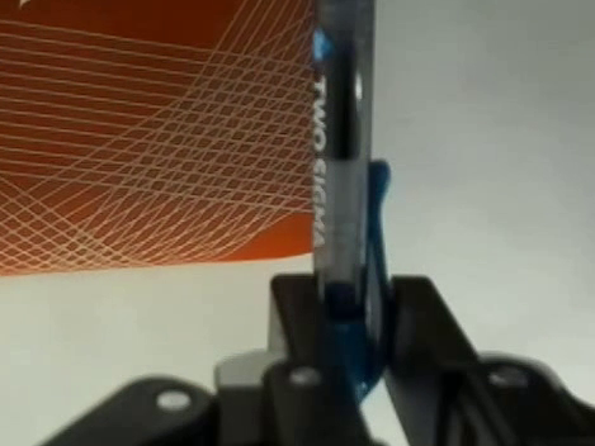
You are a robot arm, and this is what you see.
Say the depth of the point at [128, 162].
About 1032 mm.
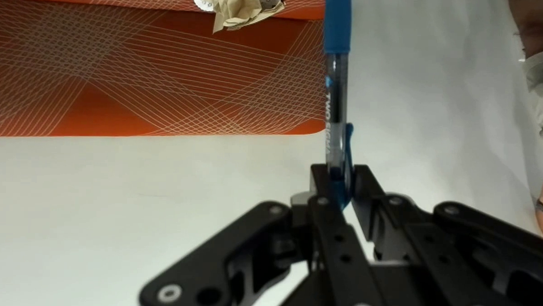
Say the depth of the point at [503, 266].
About 102 mm.
